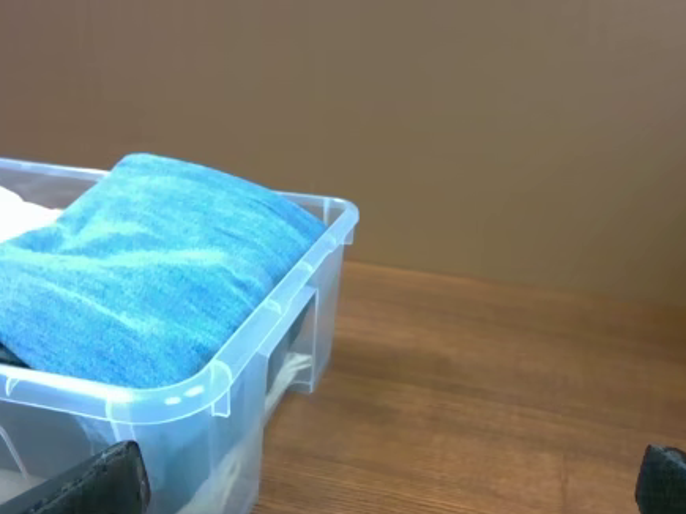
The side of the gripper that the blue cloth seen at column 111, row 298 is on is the left.
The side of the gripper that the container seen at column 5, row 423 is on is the left.
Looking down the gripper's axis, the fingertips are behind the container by 10.1 cm.
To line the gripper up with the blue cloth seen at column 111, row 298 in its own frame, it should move 16.2 cm left and 5.2 cm down.
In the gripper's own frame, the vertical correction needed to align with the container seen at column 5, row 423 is 7.5 cm down.
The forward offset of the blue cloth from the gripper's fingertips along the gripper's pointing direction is 17.6 cm.
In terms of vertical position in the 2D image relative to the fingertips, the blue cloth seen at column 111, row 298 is further up.
